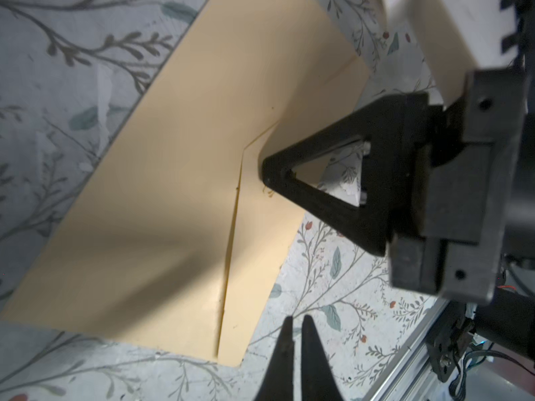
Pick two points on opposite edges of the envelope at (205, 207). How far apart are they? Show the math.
Real span ≈ 21.9 cm
Edge pixels: (118, 340), (329, 20)
Span in pixels = √((329 - 118)² + (340 - 20)²) = 383 px
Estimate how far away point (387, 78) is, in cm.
19.6
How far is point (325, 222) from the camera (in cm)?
11.8
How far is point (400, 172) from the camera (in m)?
0.094
